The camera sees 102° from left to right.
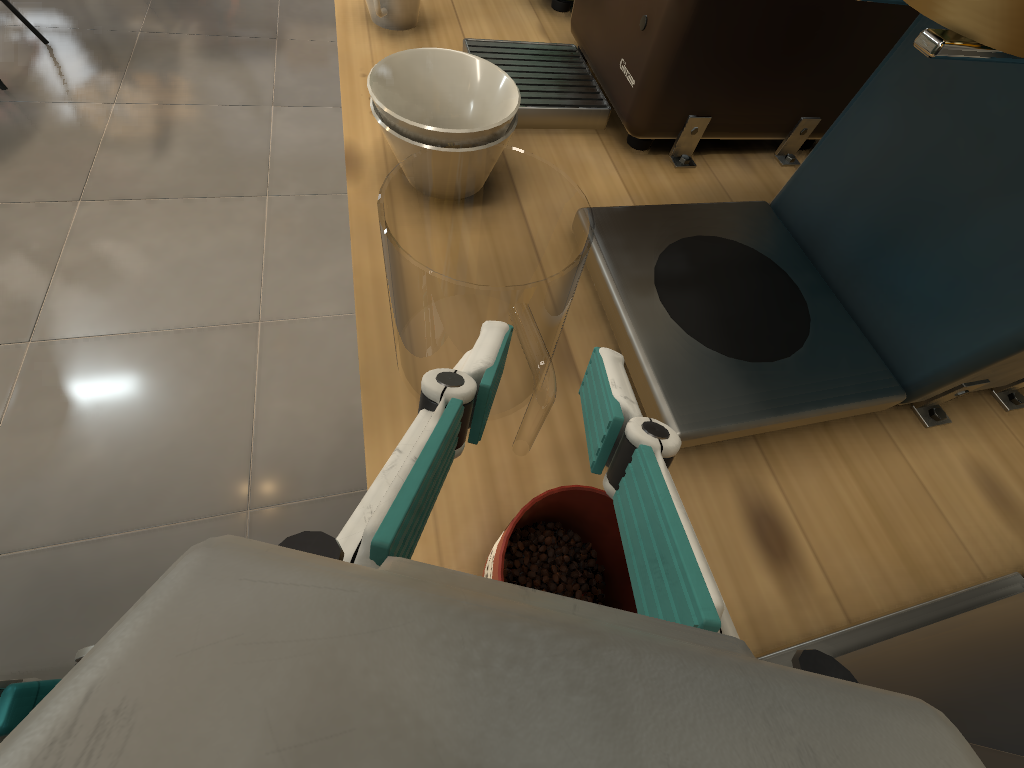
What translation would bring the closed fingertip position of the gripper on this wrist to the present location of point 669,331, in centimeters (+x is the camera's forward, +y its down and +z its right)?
(13.4, -3.6, 10.1)

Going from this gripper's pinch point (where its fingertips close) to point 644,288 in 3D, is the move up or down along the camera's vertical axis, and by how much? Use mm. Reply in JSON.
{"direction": "up", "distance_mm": 72}

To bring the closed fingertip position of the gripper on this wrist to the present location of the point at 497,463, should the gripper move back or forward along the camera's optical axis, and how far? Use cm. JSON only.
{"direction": "forward", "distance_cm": 9.4}

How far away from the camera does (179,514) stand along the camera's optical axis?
1.04 metres

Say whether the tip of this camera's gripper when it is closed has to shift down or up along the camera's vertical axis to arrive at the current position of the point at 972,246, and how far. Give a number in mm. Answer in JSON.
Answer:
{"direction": "up", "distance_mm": 85}

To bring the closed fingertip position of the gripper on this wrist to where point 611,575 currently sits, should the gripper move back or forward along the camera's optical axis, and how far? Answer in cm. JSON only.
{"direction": "forward", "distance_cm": 4.5}

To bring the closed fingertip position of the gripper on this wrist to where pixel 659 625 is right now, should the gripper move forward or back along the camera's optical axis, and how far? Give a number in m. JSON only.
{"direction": "back", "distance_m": 0.113}

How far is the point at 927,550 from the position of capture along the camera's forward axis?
278 mm

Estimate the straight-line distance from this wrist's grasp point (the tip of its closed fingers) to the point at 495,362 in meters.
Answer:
0.03

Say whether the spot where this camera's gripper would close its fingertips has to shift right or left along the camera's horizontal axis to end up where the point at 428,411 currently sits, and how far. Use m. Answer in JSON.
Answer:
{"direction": "left", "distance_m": 0.039}

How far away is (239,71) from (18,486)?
1.96m

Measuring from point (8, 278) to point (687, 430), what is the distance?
198.9 centimetres

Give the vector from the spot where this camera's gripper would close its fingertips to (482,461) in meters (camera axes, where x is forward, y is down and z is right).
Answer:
(0.093, 0.052, -0.033)

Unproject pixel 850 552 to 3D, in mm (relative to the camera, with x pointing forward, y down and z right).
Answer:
(270, 109, 219)

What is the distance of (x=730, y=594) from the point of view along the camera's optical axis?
9.72 inches

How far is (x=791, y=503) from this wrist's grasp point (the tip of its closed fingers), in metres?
0.22

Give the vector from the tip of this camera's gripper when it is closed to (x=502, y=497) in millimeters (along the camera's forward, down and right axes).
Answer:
(84, 72, -20)

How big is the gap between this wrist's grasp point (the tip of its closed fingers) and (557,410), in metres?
0.12

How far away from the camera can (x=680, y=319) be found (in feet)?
1.02

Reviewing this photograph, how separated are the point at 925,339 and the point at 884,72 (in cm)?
19.4
